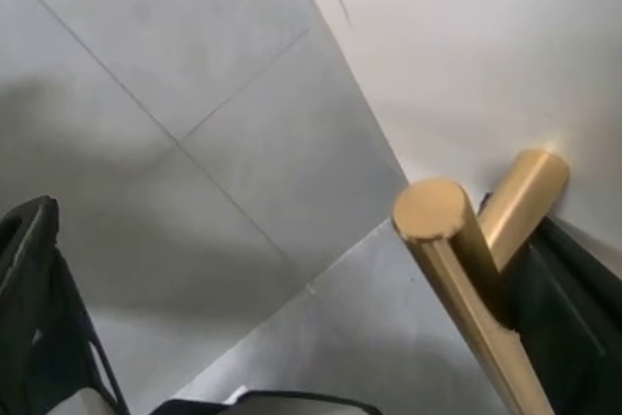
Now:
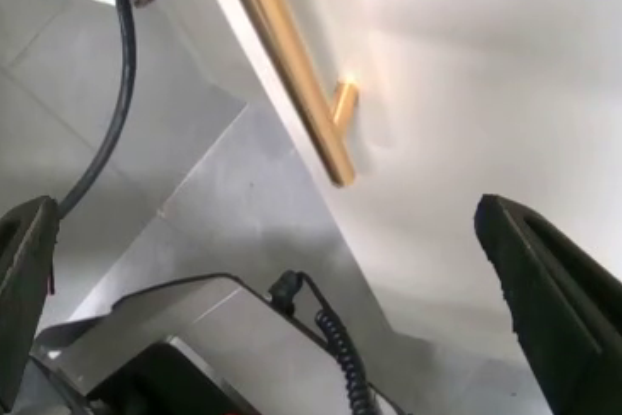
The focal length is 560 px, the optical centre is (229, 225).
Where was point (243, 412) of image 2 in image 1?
out of view
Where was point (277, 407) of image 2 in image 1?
out of view
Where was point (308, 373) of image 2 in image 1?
out of view
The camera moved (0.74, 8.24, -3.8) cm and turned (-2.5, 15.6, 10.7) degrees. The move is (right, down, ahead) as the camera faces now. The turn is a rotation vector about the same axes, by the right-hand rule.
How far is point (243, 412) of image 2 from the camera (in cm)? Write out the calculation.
Match in image 1: out of view, so can't triangulate
Estimated depth ≈ 61.3 cm
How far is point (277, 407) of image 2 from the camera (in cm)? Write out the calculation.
Match in image 1: out of view, so can't triangulate
Estimated depth ≈ 61.0 cm
